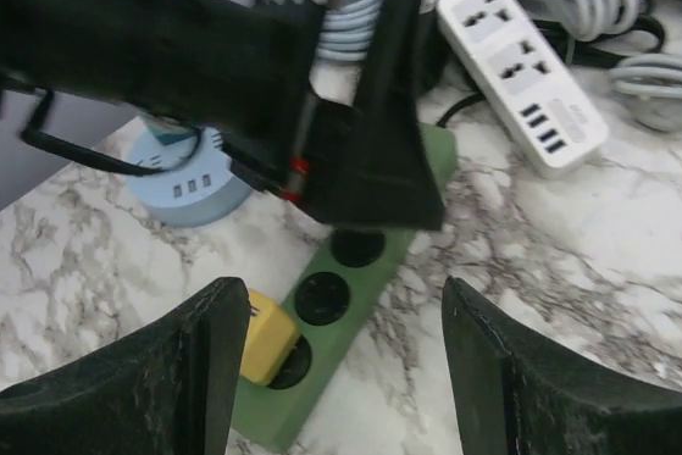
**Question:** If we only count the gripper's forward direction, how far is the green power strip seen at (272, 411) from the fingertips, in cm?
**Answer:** 3.3 cm

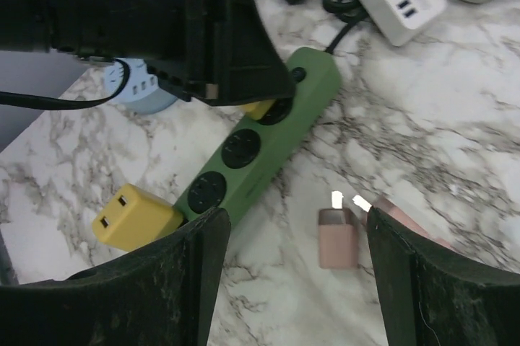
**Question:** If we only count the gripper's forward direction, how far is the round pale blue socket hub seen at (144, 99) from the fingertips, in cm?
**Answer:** 21.2 cm

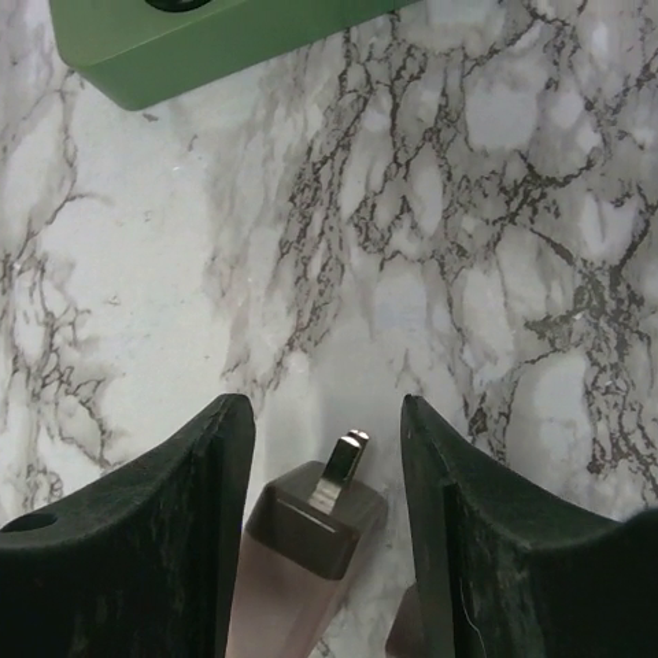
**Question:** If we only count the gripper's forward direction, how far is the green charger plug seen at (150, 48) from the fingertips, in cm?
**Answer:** 9.8 cm

